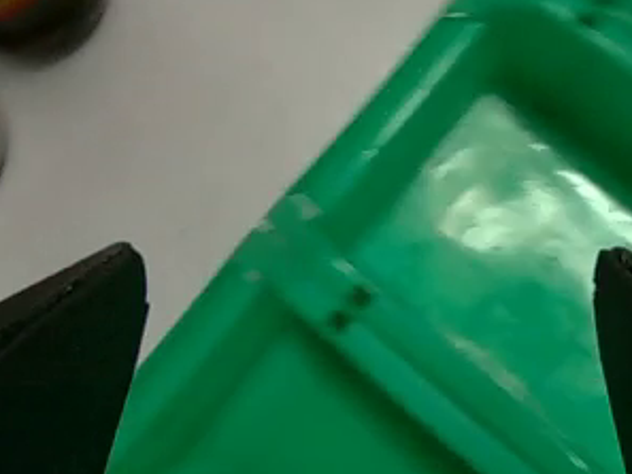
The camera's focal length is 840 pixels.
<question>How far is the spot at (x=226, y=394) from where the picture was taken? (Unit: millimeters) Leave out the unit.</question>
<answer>325</answer>
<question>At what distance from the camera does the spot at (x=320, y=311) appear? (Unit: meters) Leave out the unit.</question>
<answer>0.251</answer>
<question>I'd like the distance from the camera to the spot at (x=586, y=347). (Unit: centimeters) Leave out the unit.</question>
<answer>30.7</answer>
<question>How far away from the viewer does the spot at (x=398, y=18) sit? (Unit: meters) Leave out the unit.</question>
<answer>0.347</answer>
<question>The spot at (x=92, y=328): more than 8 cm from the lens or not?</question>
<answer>yes</answer>
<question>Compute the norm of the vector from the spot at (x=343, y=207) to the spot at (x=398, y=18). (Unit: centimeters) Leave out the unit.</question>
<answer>9.7</answer>
